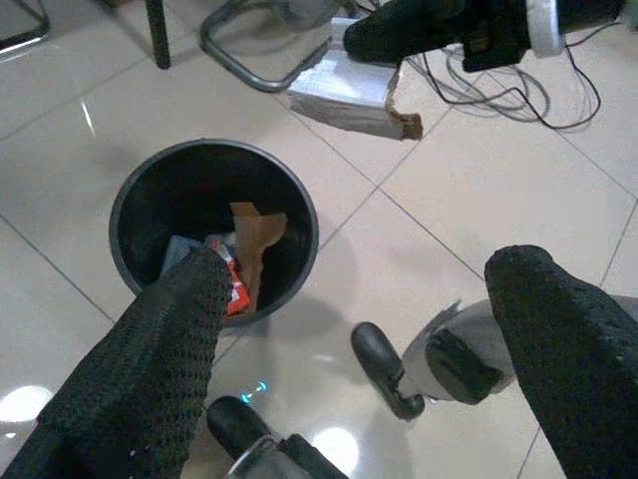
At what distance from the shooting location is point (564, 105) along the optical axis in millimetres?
1165

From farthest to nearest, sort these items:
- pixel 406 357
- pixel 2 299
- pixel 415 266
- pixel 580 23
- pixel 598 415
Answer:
pixel 415 266, pixel 2 299, pixel 406 357, pixel 580 23, pixel 598 415

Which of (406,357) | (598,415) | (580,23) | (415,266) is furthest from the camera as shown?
(415,266)

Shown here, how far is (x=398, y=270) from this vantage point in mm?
816

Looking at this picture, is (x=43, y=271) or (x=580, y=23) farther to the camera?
(x=43, y=271)

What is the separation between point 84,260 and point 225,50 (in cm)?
54.2

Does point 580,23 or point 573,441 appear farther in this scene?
point 580,23

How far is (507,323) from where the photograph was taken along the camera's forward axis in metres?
0.09

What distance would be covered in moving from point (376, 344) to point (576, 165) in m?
0.79

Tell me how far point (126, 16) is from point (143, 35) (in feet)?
0.19

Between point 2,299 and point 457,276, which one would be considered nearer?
point 2,299

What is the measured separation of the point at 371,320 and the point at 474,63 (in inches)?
22.70

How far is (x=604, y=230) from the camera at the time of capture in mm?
1025

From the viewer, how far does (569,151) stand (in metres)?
1.10

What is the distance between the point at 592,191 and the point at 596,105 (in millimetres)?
323

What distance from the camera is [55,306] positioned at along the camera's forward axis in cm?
63.7

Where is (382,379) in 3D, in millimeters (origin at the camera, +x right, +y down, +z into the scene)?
(102, 243, 700)

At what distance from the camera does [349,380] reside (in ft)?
2.32

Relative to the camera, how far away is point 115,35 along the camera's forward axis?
84.5 cm

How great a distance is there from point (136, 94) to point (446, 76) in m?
0.76

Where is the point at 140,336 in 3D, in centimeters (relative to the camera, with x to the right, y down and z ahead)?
(-3.0, 1.6, 6.6)

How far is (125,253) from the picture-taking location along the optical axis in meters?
0.47

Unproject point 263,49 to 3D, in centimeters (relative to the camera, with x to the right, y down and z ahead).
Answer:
(-13.6, -43.4, 93.2)
